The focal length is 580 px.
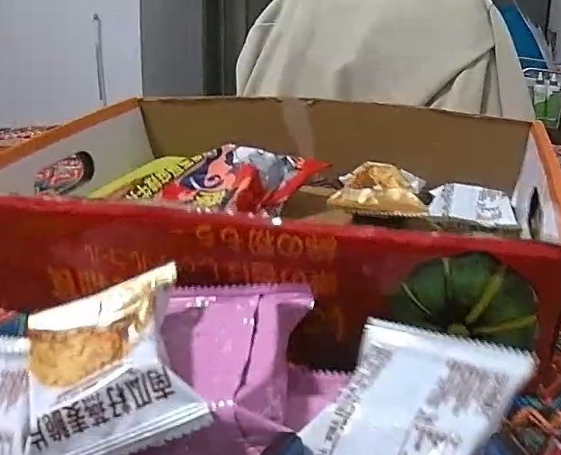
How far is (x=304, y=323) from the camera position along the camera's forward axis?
0.748 feet

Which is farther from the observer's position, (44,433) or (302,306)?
(302,306)

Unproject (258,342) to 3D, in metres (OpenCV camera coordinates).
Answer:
(-0.008, 0.037, 0.187)

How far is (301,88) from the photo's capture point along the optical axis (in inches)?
45.03

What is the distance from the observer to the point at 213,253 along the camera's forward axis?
22.8 cm

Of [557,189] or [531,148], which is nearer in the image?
[557,189]

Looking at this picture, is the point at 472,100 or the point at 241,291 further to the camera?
the point at 472,100

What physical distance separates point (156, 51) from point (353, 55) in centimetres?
204.0

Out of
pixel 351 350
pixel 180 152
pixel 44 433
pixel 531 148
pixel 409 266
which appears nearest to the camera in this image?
pixel 44 433

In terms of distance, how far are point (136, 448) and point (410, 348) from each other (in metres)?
0.080

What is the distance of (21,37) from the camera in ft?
9.212

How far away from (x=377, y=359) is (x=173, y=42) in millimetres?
3188

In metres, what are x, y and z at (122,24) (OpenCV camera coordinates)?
(-0.814, -1.014, 2.676)

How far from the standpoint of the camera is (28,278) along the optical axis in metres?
0.277

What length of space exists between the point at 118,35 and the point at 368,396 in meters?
2.883

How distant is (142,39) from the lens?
2714mm

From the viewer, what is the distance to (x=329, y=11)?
1.129 m

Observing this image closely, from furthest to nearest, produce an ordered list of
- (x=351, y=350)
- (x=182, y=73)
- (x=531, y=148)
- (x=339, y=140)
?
(x=182, y=73)
(x=339, y=140)
(x=531, y=148)
(x=351, y=350)

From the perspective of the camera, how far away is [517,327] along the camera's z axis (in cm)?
19.8

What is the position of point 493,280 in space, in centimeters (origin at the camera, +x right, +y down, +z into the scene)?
(7.5, 1.8, 19.4)

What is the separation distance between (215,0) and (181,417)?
3852 mm

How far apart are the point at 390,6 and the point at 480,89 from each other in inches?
9.76

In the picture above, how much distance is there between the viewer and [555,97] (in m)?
1.644
